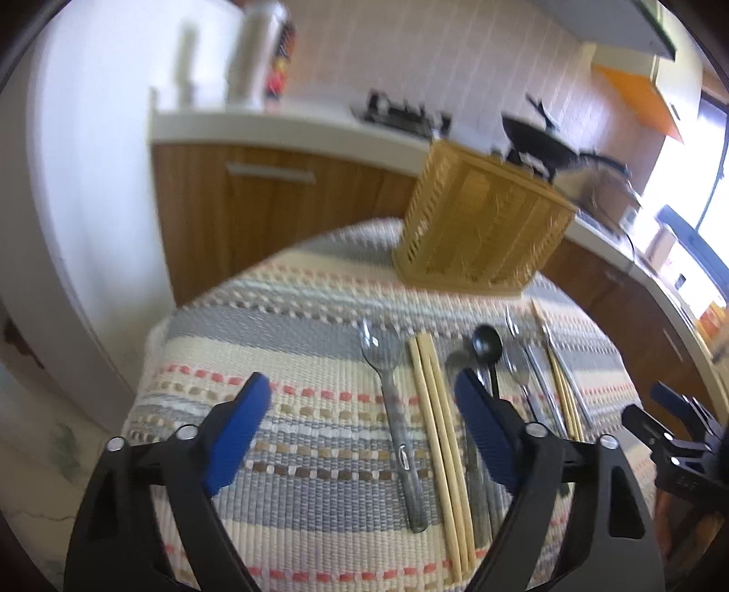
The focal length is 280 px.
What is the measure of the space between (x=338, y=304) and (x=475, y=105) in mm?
977

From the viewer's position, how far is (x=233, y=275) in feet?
1.67

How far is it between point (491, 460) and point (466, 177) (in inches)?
7.96

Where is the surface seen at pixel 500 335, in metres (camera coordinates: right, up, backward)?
(0.147, -0.037, -0.276)

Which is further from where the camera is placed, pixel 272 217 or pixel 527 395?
pixel 272 217

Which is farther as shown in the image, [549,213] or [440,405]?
[549,213]

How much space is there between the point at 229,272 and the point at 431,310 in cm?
40.5

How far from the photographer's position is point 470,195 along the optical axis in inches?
8.21

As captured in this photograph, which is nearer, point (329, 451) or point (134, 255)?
point (329, 451)

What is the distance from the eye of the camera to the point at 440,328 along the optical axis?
0.26 m

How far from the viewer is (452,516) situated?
0.14 meters

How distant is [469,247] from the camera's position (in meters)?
0.25

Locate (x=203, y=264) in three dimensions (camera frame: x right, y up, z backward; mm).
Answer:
(-315, 73, -479)

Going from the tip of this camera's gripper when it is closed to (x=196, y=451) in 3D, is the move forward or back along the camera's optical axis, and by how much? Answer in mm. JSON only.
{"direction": "back", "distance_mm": 70}

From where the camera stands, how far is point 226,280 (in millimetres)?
514

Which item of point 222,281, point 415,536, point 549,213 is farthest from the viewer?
point 222,281

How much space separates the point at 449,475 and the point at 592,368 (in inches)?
11.08

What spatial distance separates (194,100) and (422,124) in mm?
495

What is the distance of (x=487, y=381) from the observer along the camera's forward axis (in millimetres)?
227

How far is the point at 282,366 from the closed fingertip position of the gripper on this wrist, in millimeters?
88

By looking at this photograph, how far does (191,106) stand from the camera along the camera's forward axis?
11.52 inches

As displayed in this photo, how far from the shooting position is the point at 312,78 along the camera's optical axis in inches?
26.60

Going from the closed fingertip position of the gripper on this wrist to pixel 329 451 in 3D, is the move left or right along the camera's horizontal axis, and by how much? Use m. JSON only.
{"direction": "left", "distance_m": 0.022}

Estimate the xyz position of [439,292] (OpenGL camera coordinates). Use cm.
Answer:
(8.0, 1.0, -29.4)

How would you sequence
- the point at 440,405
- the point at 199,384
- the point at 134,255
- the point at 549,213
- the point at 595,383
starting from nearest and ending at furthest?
the point at 199,384, the point at 440,405, the point at 549,213, the point at 595,383, the point at 134,255

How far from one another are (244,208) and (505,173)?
15.04 inches

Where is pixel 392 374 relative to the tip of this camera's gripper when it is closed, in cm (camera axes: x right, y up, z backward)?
(2.2, -2.2, -8.2)
